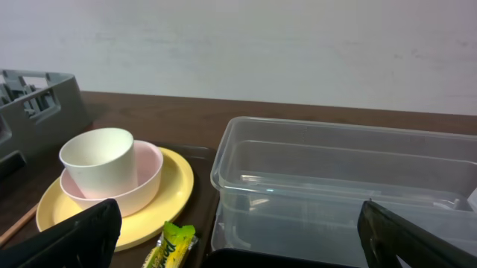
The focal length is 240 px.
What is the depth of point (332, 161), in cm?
33.0
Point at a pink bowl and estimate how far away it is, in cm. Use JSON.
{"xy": [133, 200], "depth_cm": 28.0}
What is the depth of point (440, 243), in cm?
6.3
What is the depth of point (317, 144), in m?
0.316
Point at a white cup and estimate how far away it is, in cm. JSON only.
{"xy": [97, 155], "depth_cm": 29.1}
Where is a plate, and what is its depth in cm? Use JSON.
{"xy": [143, 223], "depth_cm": 28.4}
